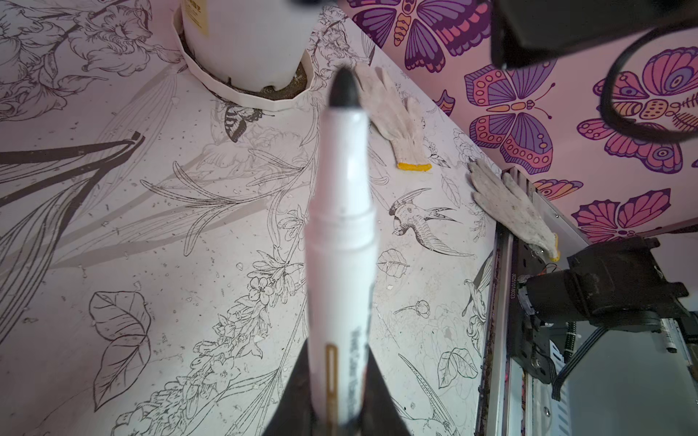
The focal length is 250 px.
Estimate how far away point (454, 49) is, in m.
0.49
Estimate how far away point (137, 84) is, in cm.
23.8
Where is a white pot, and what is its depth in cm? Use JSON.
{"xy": [248, 38], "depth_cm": 24.0}
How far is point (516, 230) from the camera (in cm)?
44.0
